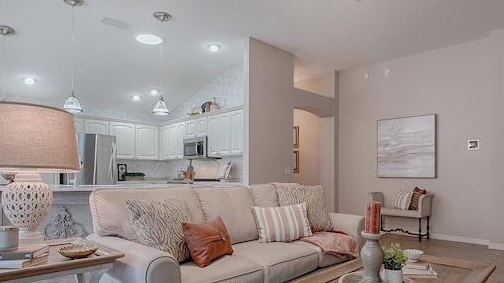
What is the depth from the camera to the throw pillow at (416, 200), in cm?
539.1
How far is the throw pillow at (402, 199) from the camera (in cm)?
552.3
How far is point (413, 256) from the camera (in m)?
2.102
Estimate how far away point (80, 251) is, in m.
1.576
